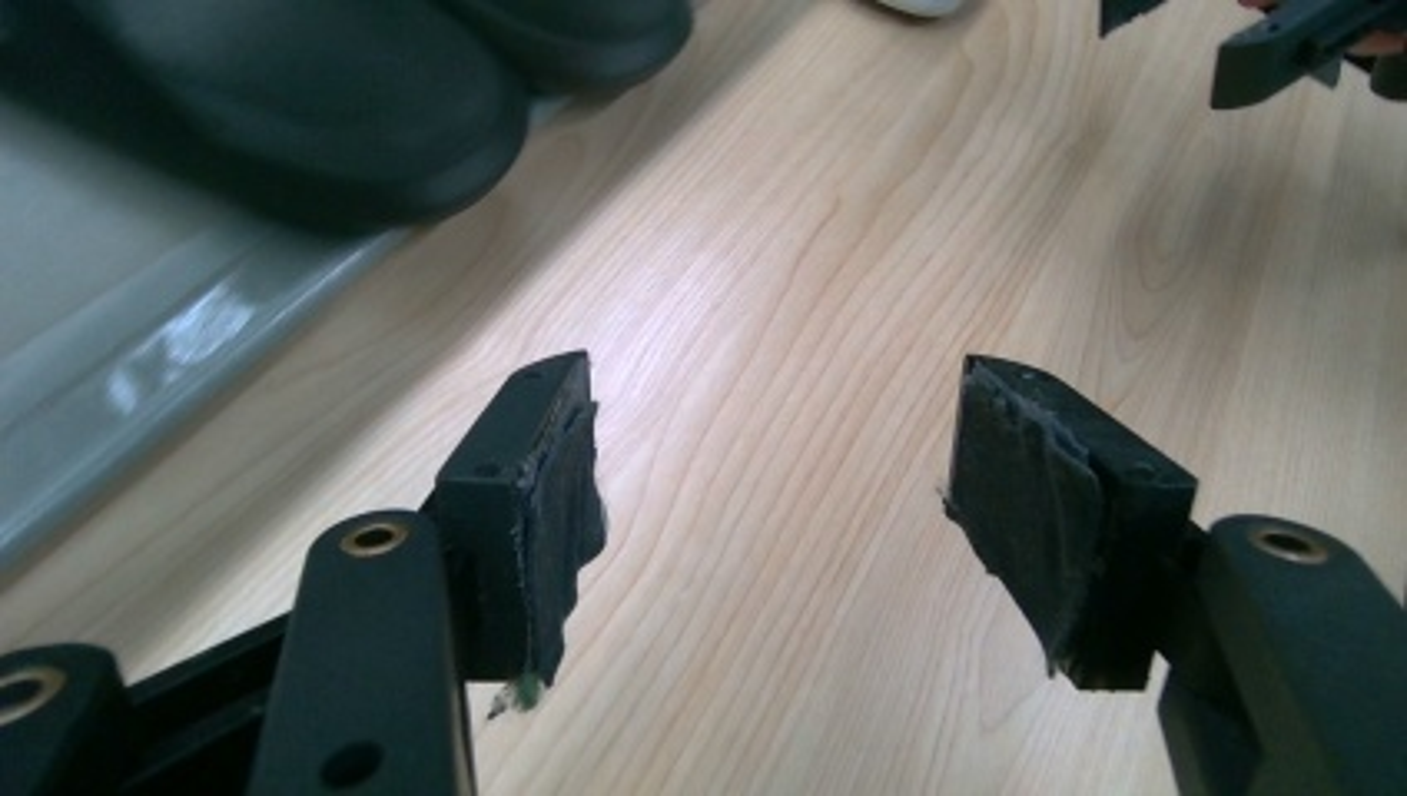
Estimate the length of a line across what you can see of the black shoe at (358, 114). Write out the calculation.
True size ~ 13.7 cm
Endpoints: (61, 114), (525, 114)
Size in the image = 525 - 61 = 464 px
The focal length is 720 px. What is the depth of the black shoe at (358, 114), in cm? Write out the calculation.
Distance from the camera = focal length * true size / size in the image = 720 * 13.7 / 464 = 21.3 cm
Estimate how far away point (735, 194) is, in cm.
27.8
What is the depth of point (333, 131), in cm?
20.6
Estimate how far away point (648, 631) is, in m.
0.200
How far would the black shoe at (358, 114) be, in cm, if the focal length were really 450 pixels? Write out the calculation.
Distance from the camera = focal length * true size / size in the image = 450 * 13.7 / 464 = 13.3 cm
